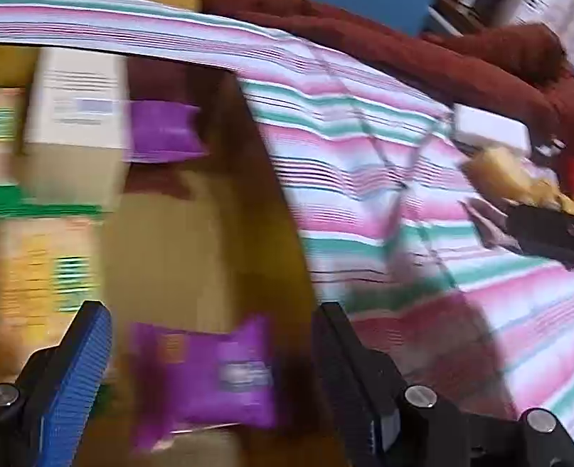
I wonder if the gold container seen at [196, 254] is further away from the camera than pixel [475, 90].
no
Of the two, pixel [262, 198] and pixel [6, 290], which is closest to the camera?
pixel [6, 290]
How much farther off is pixel [527, 45] than pixel [188, 393]?
43.6 cm
what depth is pixel [51, 67] at
21.2 cm
Please estimate how far the gold container seen at [196, 254] lies from pixel [475, 90].
46.2 cm
